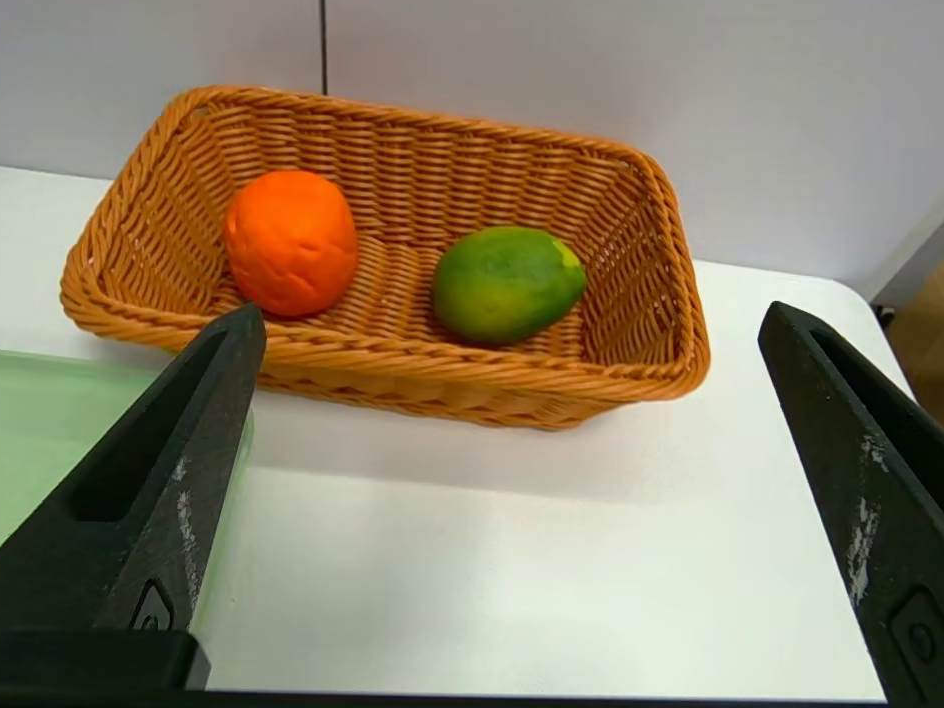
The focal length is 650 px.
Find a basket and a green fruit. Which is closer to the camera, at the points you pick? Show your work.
Basket: at (442, 176), depth ≈ 41.7 cm
Green fruit: at (509, 284), depth ≈ 34.5 cm
Depths: 34.5 < 41.7
Closer to the camera: green fruit
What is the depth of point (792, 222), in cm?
46.7
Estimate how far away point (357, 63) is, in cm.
38.6
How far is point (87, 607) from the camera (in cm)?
6.6
